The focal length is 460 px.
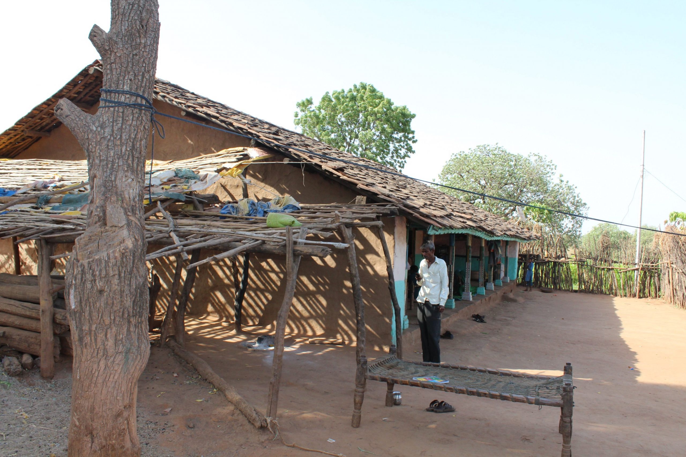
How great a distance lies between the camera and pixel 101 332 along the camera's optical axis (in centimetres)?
303

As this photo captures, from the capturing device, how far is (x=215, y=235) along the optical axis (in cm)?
518

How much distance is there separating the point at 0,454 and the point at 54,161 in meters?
8.35

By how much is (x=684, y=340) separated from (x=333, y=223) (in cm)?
982

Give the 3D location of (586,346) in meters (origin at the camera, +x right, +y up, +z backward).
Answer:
(5.11, -2.48, -9.68)

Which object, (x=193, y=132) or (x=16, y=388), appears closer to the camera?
(x=16, y=388)

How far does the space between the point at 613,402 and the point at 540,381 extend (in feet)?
7.16

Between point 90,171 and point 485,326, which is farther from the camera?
point 485,326

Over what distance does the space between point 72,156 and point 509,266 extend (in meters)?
17.0

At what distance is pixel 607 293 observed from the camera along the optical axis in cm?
1892

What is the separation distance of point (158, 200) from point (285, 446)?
4083 mm

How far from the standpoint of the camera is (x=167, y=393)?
18.1 feet

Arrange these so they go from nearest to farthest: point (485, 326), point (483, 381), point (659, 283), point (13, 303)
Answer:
point (483, 381), point (13, 303), point (485, 326), point (659, 283)

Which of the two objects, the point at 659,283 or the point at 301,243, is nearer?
the point at 301,243

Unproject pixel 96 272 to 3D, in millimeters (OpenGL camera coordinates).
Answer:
(-1615, -286, -3021)

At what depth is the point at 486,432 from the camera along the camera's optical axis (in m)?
4.84

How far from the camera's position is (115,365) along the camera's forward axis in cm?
305

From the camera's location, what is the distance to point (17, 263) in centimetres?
909

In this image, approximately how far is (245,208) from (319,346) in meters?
2.85

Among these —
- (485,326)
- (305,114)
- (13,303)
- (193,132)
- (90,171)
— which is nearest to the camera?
(90,171)

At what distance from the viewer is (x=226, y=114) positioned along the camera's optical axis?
930 cm

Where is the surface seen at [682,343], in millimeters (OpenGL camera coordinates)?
(7526, -2549, -10242)

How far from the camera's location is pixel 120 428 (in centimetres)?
311
